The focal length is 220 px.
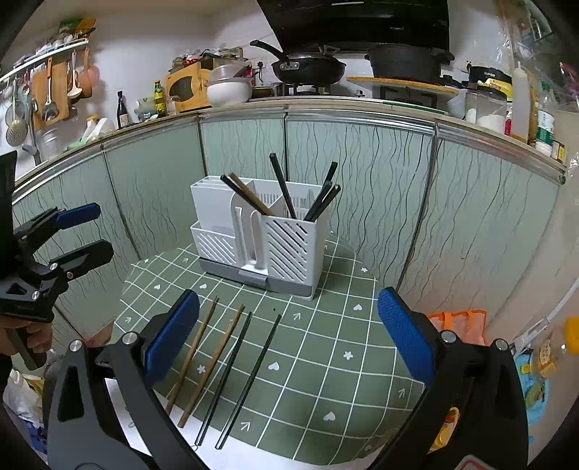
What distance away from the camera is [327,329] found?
330mm

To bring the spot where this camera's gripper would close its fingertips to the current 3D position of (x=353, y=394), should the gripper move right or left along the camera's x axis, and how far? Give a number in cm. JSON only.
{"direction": "right", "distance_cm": 8.8}

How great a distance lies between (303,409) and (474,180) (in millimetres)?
604

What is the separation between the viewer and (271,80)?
3.504 feet

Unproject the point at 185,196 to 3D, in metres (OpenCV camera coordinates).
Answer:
(-0.459, -0.159, 0.924)

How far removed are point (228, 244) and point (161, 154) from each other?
0.643m

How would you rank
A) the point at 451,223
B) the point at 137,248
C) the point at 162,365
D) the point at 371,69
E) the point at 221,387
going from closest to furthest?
the point at 162,365 < the point at 221,387 < the point at 451,223 < the point at 137,248 < the point at 371,69

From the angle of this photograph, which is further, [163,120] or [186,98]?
[186,98]

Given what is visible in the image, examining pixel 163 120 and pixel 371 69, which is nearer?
pixel 163 120

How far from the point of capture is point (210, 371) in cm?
26.3

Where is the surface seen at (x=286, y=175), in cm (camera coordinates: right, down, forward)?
(-0.3, -18.9, 74.4)

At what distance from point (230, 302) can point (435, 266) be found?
58.9cm

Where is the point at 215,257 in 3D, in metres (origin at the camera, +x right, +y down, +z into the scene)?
(-0.137, 0.052, 0.412)

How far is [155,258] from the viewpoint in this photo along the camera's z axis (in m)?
0.475

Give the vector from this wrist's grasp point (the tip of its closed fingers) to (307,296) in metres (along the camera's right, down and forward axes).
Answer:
(0.035, 0.079, 0.251)

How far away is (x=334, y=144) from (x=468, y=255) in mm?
519

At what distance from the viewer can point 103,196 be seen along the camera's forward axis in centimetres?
58.6

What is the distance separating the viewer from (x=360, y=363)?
271mm

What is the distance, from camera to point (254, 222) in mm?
333

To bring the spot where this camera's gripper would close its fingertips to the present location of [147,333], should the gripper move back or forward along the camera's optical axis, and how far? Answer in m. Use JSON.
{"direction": "back", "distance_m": 0.059}

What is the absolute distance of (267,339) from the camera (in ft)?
1.028

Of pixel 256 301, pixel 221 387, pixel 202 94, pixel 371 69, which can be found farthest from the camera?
pixel 202 94

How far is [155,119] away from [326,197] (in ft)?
2.647

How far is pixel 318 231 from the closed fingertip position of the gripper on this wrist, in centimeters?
19.2

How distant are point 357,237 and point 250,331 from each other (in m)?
0.494

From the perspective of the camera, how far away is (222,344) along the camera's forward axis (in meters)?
0.303
